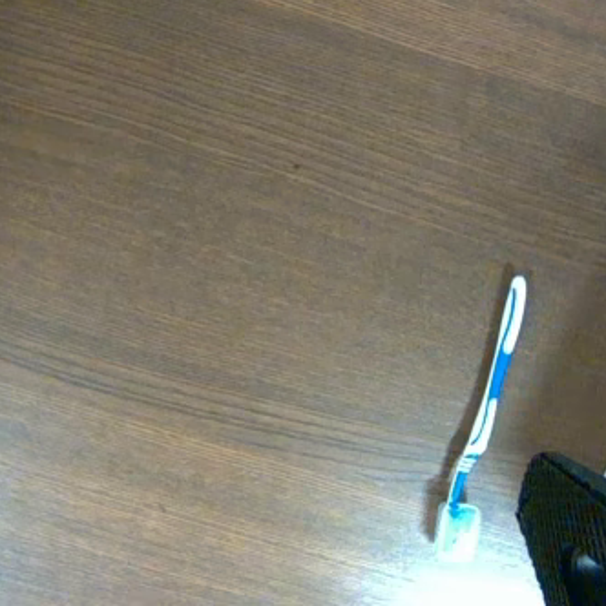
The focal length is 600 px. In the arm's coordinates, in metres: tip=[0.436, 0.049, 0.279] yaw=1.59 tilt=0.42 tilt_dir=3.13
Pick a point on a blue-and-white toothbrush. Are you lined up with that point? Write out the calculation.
Blue-and-white toothbrush: pixel (457, 539)
Where the gripper would land: (238, 314)
Gap right in the picture ≈ 0.142 m
Gap up in the picture ≈ -0.142 m
Picture right, in the arm's axes = (cos(yaw), sin(yaw)) = (cos(1.59), sin(1.59)) = (-0.019, 1.000)
Picture up, in the arm's axes = (-sin(yaw), cos(yaw)) = (-1.000, -0.019)
Move = gap right * picture right + gap up * picture up = 0.142 * (-0.019, 1.000) + (-0.142) * (-1.000, -0.019) = (0.139, 0.145) m
Target = tip + move = (0.436, 0.049) + (0.139, 0.145) = (0.575, 0.194) m
Length of the move = sqrt(0.139^2 + 0.145^2) = 0.201 m
Lined up (within 0.02 m)? 0.201 >= 0.02, so no
